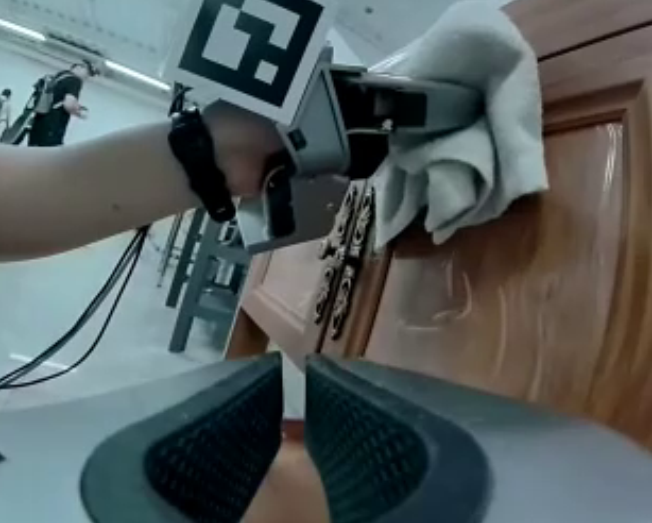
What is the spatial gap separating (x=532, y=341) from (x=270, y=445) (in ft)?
0.497

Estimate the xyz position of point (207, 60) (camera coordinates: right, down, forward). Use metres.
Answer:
(-0.054, -0.090, 0.119)

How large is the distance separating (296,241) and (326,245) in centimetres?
17.5

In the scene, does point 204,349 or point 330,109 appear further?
point 204,349

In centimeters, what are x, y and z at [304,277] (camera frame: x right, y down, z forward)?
(-2.8, 2.2, 42.8)

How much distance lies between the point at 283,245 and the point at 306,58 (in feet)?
0.391

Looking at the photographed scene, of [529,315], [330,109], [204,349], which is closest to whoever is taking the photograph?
[330,109]

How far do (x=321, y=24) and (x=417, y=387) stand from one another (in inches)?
5.88

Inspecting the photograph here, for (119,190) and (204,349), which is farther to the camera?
(204,349)

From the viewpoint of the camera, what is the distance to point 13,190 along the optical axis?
14.7 cm

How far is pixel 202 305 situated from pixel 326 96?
4.219 feet

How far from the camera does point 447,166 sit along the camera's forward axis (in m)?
0.193

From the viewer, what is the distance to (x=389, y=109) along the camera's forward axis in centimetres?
17.2

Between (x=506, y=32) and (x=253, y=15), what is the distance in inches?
6.17

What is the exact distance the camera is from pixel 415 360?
0.807 ft

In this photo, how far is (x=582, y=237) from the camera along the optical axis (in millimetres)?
156

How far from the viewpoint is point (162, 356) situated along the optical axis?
115.4 centimetres

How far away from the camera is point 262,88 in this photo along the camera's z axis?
0.131 m

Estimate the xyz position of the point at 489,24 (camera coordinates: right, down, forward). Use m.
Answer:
(0.107, -0.140, 0.154)

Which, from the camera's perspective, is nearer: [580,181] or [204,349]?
[580,181]

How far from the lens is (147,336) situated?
4.216 feet

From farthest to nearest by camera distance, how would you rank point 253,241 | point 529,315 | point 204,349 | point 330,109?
point 204,349
point 253,241
point 529,315
point 330,109

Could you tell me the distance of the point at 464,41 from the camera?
0.536 ft
